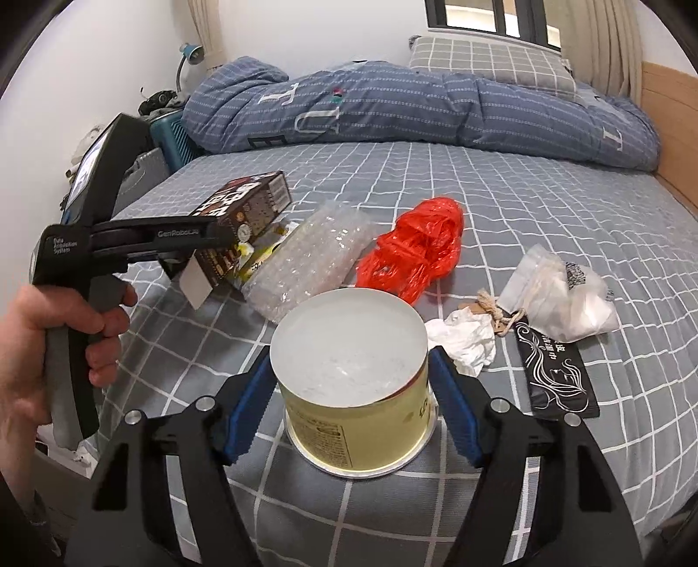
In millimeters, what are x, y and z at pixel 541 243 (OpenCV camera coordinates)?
(218, -48, 259)

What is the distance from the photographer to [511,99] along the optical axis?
0.506 m

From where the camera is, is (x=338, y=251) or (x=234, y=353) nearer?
(x=234, y=353)

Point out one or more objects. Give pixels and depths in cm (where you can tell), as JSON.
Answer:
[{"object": "yellow tin can", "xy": [353, 393], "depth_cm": 8.4}, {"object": "black sachet", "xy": [557, 371], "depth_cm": 14.3}, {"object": "rolled blue duvet", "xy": [415, 109], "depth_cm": 58.3}, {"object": "grey checked sheet", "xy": [524, 208], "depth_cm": 33.3}, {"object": "red plastic bag", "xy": [418, 244]}, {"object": "white plastic bag", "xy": [562, 295], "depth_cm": 16.6}]

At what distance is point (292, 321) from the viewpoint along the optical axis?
113 mm

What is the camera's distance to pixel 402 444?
10.5 centimetres

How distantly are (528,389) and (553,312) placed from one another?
0.221 ft

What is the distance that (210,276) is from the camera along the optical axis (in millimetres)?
183

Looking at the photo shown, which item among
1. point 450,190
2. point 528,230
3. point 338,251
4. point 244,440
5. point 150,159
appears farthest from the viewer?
point 150,159

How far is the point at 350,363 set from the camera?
0.306ft

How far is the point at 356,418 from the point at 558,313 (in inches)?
6.97

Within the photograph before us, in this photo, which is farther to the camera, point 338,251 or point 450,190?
point 450,190

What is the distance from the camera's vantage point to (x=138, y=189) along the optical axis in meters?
0.677

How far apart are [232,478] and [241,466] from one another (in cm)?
1.1

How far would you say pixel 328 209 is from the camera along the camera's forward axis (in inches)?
10.14

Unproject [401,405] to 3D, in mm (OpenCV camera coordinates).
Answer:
(16, 44, 89)

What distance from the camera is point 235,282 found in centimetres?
22.0

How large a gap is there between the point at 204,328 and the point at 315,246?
0.123 meters
